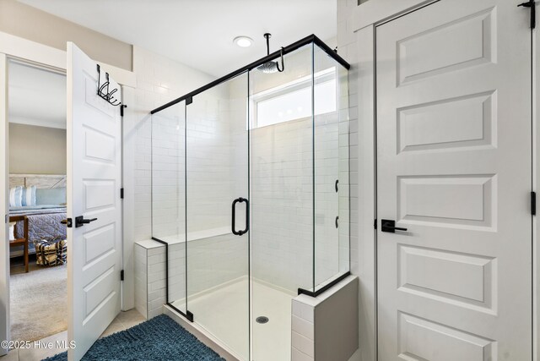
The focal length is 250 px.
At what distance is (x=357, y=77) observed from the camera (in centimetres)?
166

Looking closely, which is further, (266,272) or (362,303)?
(266,272)

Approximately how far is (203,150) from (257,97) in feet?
2.33

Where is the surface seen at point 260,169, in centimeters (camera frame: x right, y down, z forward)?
(-8, -10, 222)

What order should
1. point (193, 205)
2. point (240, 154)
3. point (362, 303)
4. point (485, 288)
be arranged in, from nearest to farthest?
point (485, 288) < point (362, 303) < point (240, 154) < point (193, 205)

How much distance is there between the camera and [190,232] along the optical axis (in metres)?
2.45

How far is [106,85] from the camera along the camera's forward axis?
7.25ft

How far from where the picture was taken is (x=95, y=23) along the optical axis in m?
2.29

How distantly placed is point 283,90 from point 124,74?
1694 mm

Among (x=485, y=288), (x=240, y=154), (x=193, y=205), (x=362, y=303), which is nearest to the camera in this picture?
(x=485, y=288)

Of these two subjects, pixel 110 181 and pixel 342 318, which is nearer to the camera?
pixel 342 318

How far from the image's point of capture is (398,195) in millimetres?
1517

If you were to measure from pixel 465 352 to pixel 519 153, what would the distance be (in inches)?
40.4

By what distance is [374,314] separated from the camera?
1595mm

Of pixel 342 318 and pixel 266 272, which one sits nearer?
pixel 342 318

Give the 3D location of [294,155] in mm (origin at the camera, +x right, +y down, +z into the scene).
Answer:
(218, -214, 2230)

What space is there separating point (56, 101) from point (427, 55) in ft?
17.0

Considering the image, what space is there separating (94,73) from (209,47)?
45.8 inches

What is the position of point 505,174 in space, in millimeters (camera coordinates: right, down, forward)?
(1121, -28, 1211)

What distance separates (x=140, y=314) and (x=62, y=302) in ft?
3.51

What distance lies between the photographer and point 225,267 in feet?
7.09

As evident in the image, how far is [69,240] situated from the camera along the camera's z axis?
1.71 m

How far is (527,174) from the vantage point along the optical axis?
3.81 ft
